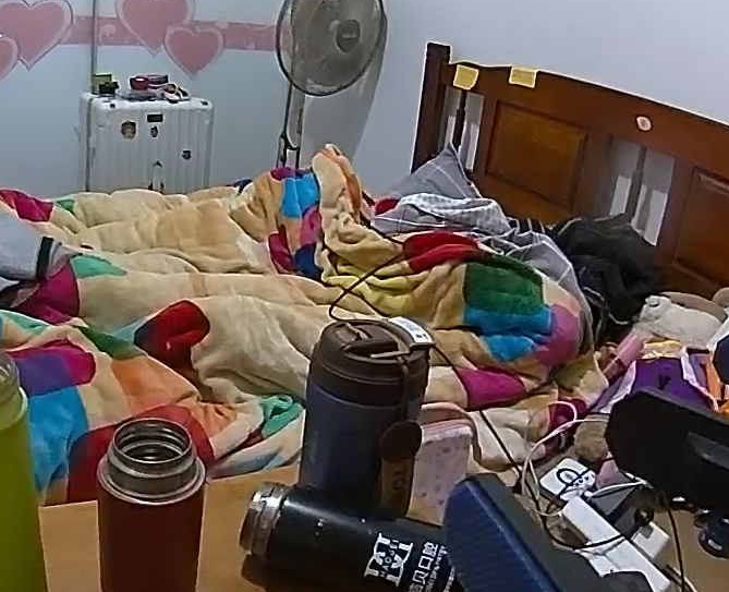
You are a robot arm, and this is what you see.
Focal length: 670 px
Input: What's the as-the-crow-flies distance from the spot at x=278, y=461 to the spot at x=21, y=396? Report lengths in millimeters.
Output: 460
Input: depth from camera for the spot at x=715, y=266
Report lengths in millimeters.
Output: 1239
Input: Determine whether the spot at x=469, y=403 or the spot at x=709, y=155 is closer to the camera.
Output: spot at x=469, y=403
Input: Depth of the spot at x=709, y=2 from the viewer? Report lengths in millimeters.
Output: 1161
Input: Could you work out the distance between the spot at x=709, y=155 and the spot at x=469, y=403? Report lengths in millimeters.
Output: 764
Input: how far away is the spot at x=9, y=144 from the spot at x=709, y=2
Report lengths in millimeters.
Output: 2092
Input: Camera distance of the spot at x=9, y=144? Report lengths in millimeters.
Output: 1977
